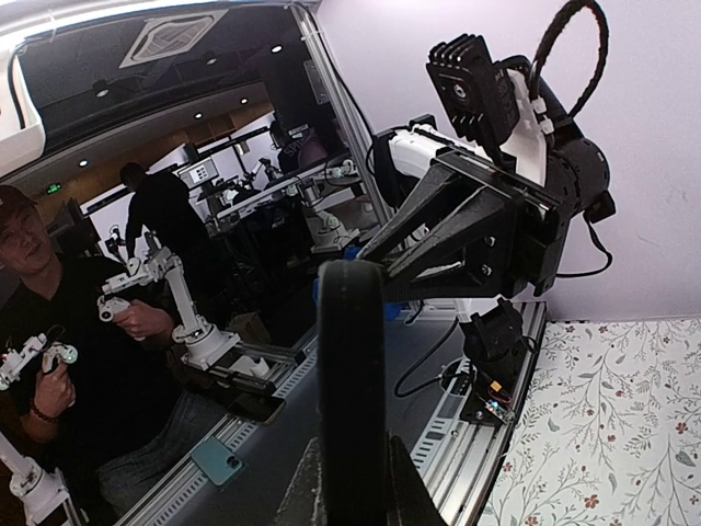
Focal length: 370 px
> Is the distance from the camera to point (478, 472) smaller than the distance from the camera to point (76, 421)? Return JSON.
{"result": true}
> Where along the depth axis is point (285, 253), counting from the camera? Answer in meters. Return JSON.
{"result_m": 3.966}
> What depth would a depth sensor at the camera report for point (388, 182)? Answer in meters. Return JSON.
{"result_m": 0.514}
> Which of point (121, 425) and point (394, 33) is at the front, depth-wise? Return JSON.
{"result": "point (394, 33)"}
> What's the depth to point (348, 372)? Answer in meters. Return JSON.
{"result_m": 0.061}
